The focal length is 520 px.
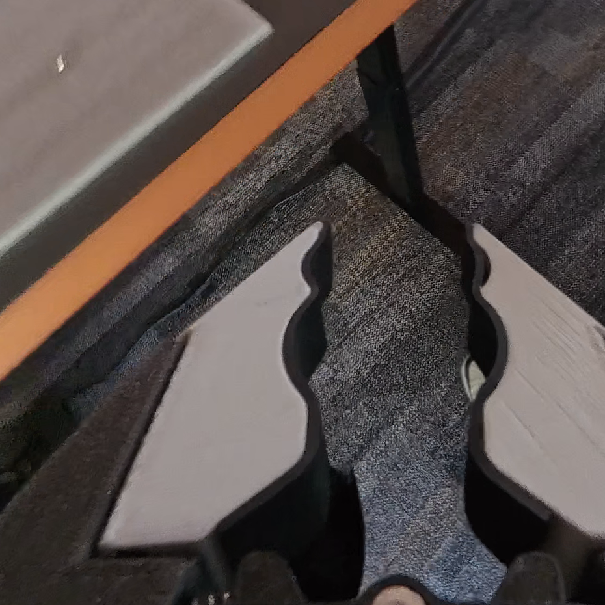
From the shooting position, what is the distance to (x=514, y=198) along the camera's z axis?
129.4cm

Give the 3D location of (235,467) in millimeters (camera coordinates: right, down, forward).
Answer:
(-8, 22, 75)

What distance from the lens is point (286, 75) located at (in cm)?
25.3

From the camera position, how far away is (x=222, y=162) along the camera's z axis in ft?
0.880

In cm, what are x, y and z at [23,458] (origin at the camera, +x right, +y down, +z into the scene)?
(-67.1, 38.3, 150.1)

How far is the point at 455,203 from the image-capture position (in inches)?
52.77

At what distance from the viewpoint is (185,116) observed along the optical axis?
255 millimetres

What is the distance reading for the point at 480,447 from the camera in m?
0.072

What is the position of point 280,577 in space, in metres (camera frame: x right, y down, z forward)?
(-0.002, 0.030, 0.061)

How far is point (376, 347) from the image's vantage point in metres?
1.301

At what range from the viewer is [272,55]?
0.825 feet

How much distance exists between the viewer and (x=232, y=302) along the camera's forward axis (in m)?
0.107
